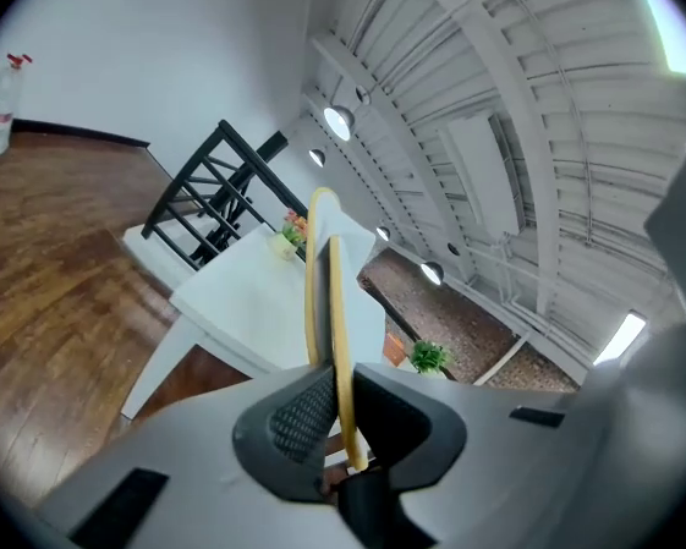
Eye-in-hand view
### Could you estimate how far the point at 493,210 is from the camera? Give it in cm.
Depth: 201.1 cm.

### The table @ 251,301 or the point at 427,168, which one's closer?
Going with the table @ 251,301.

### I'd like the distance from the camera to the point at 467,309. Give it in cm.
387.8 cm.

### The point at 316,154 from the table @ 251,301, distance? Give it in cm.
Looks like 522.7 cm.

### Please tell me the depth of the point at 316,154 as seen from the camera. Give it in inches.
Roughly 173.9 in.

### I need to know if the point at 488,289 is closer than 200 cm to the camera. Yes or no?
No.

